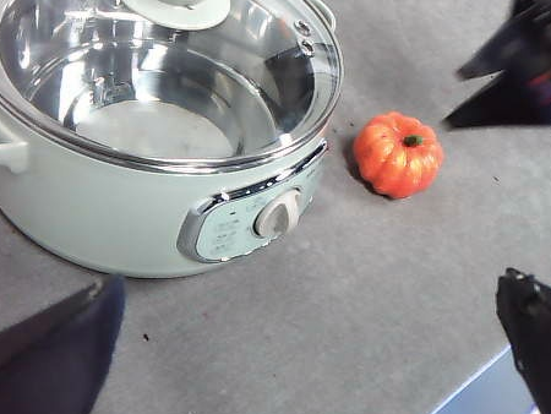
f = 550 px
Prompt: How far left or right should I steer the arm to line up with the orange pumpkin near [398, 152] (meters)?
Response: It's 0.077 m right.

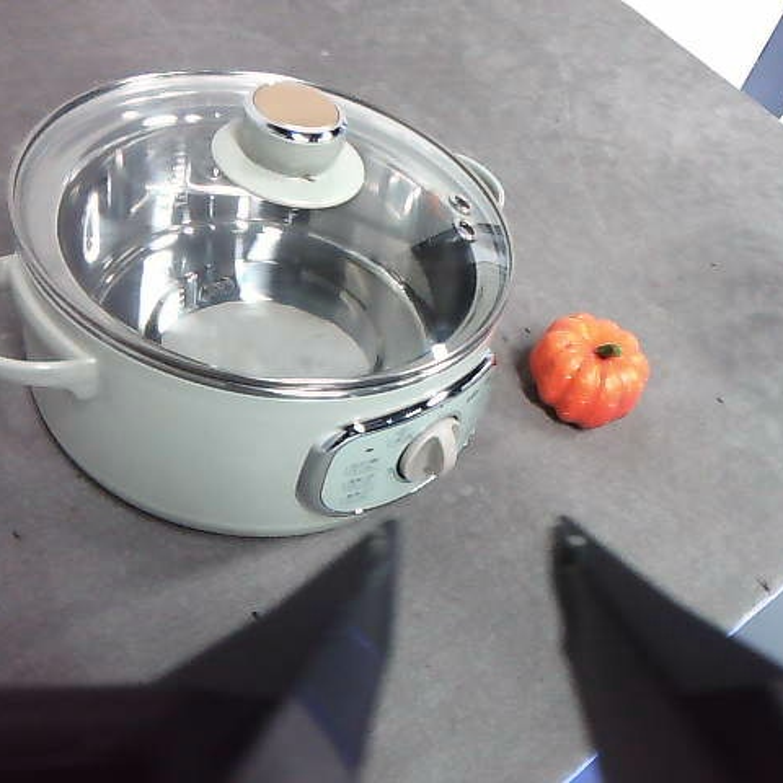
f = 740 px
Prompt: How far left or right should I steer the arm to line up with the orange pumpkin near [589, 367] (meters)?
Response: It's 0.077 m right.

